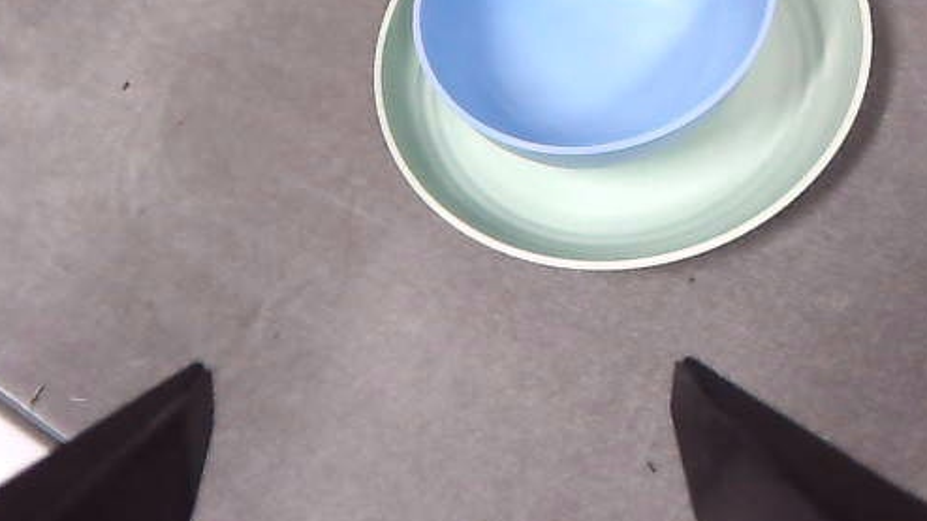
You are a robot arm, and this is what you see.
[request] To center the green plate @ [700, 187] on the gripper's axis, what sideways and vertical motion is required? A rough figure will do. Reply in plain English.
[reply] The sideways and vertical offset from the gripper's axis to the green plate @ [700, 187] is 10 cm right and 5 cm down.
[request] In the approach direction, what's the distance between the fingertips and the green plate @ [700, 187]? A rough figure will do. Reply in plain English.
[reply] The axial distance from the jaws to the green plate @ [700, 187] is 21 cm.
